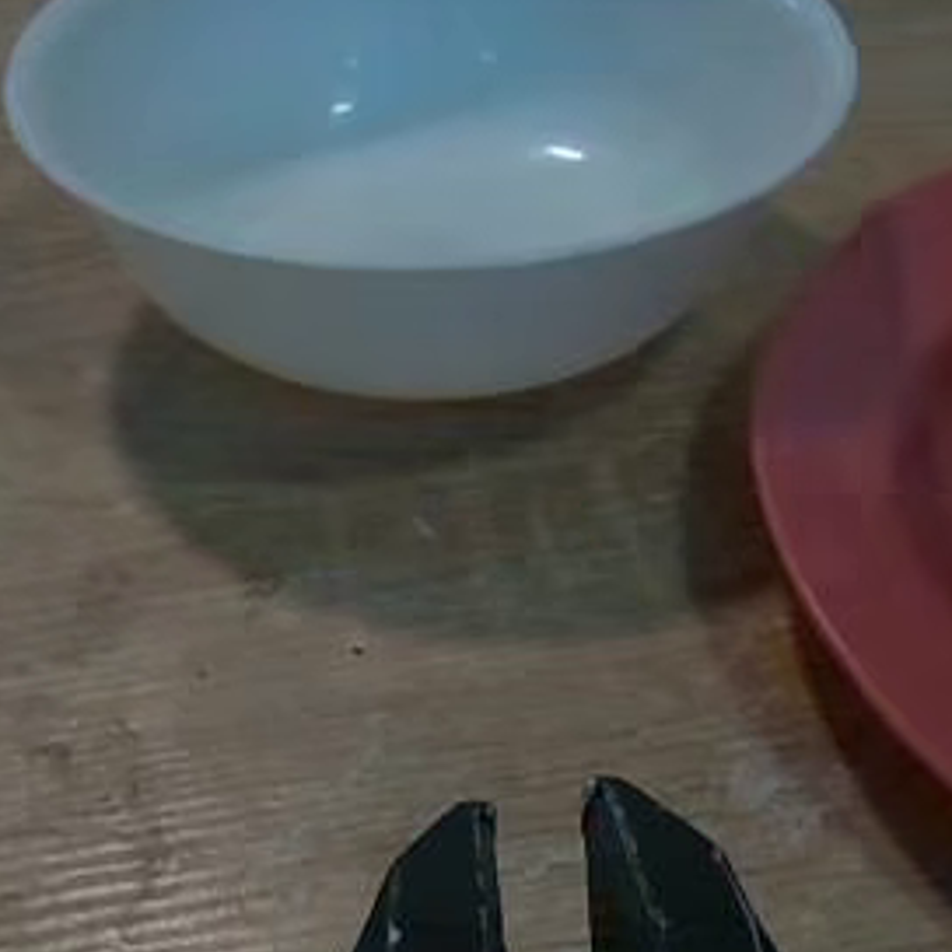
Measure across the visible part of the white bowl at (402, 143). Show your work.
Actual span ≈ 13.4 cm
Endpoints: (22, 143), (824, 143)
Apparent span = 824 - 22 = 802 px
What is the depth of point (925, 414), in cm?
23.8
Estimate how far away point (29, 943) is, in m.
0.18
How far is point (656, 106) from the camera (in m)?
0.29
